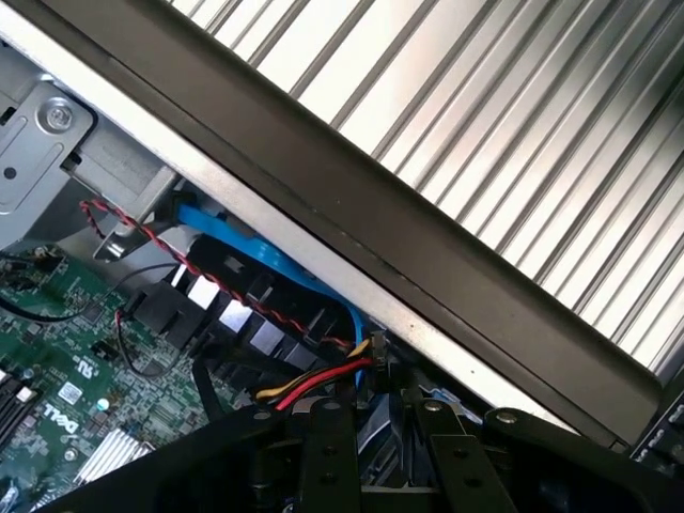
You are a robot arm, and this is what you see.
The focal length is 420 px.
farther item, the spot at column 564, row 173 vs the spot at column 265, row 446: The spot at column 564, row 173.
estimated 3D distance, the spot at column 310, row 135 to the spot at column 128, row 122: 66mm.
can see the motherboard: Yep.
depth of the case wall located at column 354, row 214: 153mm.
